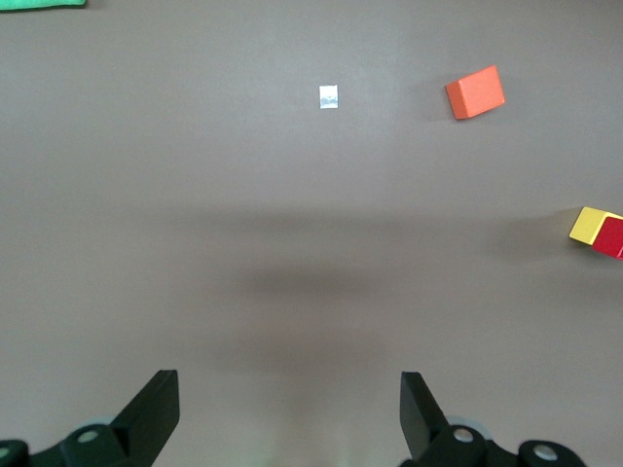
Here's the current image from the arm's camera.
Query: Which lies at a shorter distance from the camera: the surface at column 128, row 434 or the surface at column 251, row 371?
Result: The surface at column 128, row 434.
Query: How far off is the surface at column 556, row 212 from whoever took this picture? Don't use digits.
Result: Fifty-six centimetres.
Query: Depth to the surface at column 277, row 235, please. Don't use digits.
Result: Fifty-seven centimetres.
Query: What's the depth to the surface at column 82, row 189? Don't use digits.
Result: Fifty-five centimetres.
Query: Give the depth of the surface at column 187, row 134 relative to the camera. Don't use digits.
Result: Fifty-three centimetres.
